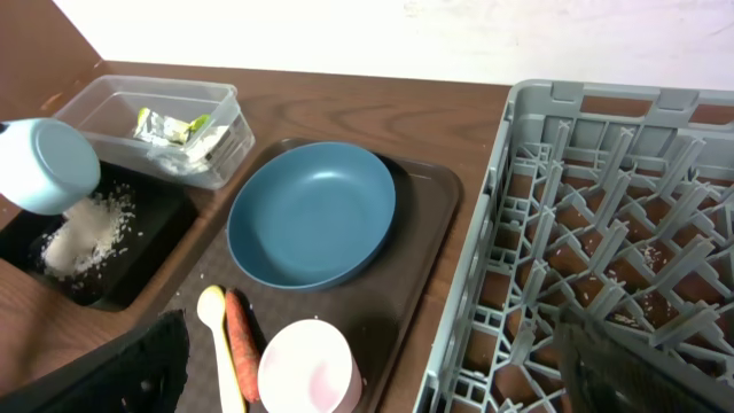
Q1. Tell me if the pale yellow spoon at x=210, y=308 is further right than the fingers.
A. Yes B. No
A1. B

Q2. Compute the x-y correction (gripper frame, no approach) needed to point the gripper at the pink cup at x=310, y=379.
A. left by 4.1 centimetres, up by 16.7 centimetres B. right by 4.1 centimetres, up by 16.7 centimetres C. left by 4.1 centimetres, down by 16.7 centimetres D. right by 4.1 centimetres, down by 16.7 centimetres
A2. C

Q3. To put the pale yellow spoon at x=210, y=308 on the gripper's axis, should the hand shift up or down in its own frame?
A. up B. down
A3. B

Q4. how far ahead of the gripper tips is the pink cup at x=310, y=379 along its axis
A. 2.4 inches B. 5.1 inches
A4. B

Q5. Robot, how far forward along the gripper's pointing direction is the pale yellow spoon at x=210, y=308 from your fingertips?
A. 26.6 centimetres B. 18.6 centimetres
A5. A

